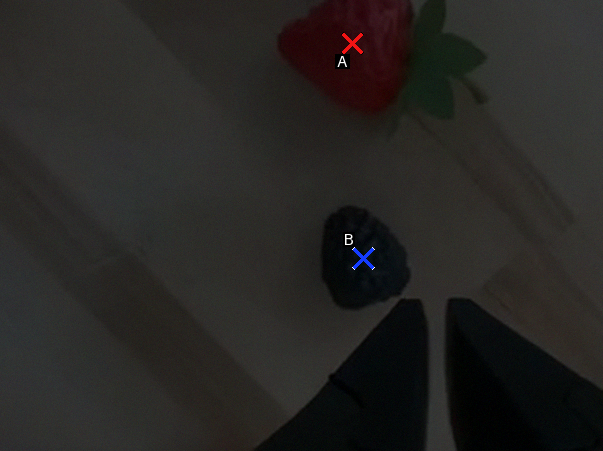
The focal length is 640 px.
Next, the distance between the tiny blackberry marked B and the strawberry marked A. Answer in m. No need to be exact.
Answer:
roughly 0.05 m
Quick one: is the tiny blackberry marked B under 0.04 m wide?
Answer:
yes
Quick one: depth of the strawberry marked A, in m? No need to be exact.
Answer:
roughly 0.15 m
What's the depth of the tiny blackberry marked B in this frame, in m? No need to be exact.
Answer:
roughly 0.16 m
